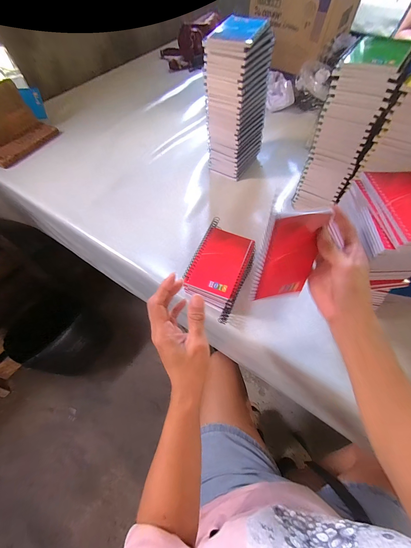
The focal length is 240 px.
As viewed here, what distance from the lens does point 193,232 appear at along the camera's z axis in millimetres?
535

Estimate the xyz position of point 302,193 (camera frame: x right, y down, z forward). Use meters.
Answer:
(0.222, -0.185, 0.542)

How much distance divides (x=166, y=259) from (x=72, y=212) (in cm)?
26.5

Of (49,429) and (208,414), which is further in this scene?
(49,429)

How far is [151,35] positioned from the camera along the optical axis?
3.500ft

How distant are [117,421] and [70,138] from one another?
104.4cm

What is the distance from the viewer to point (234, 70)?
431 mm

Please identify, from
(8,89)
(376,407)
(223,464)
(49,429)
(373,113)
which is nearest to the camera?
(376,407)

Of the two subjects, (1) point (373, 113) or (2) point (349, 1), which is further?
(2) point (349, 1)

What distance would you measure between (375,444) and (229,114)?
0.599m

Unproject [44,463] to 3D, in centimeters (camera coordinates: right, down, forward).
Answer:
(-61.8, 72.7, 90.5)

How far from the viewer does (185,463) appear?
0.268 metres

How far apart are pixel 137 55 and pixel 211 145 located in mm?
862

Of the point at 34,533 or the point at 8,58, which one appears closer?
the point at 8,58

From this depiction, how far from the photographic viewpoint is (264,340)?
40.6 centimetres

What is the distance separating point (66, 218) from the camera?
55.0cm

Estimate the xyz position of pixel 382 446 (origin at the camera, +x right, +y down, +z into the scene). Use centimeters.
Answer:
(19.6, 19.1, 26.1)

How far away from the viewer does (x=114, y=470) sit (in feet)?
2.967

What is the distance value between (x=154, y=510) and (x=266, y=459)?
284 millimetres

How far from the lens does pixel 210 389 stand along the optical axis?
0.540 metres

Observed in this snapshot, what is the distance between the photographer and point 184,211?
0.574 m

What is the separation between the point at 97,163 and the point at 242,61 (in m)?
0.435

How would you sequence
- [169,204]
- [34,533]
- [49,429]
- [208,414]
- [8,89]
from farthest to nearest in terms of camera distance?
[49,429] → [34,533] → [8,89] → [169,204] → [208,414]
